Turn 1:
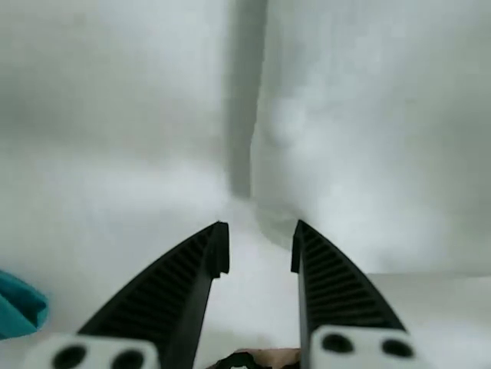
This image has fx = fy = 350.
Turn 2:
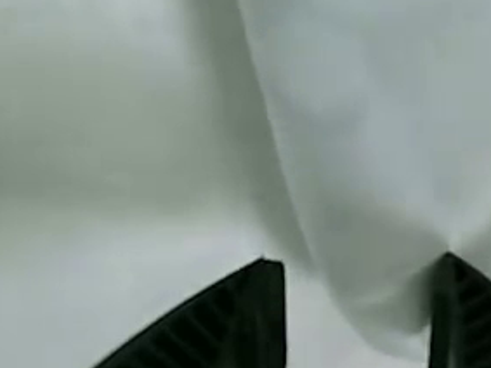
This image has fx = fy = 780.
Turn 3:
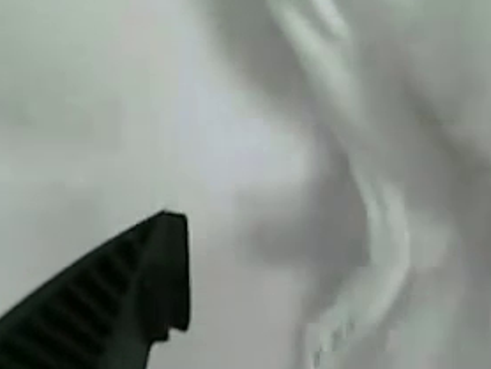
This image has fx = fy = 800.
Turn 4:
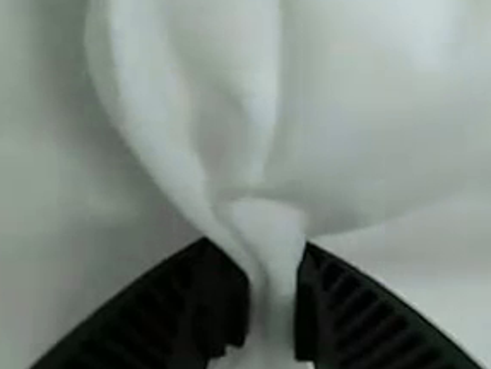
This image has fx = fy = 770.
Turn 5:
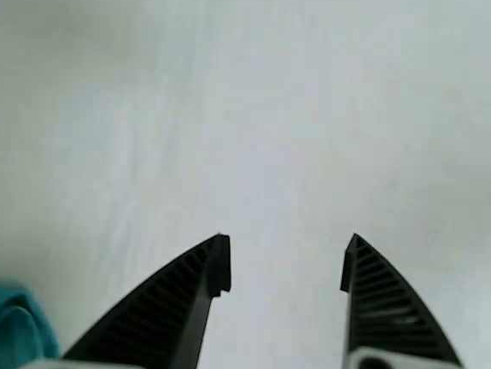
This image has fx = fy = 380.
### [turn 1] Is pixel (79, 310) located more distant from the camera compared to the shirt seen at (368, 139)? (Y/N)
Y

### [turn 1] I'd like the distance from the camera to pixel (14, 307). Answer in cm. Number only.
17.6

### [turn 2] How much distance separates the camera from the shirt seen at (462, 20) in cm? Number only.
12.1

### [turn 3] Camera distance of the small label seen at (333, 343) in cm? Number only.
15.5

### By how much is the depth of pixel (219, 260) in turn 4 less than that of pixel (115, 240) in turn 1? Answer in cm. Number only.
2.9

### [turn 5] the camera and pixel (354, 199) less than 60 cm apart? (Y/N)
Y

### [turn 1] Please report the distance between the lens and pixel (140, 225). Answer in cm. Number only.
16.4

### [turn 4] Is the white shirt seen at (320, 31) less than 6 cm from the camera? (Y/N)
N

